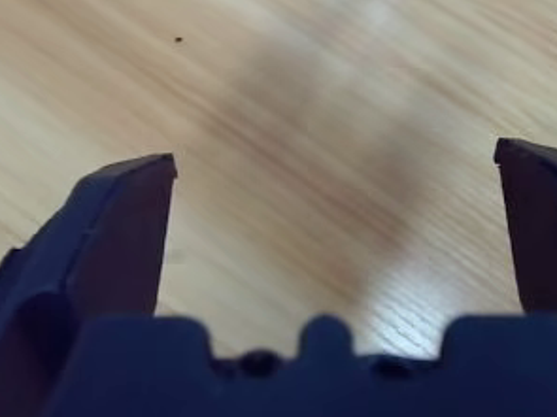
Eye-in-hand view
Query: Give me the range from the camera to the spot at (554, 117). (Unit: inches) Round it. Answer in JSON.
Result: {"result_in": 9}
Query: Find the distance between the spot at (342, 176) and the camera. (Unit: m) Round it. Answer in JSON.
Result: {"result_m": 0.23}
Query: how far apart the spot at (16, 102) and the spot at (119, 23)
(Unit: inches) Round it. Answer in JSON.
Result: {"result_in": 2}
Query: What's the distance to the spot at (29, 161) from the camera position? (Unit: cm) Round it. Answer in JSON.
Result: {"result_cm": 24}
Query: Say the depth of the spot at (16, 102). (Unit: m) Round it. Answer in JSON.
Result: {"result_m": 0.25}
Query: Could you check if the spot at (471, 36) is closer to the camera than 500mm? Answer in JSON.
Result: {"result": true}
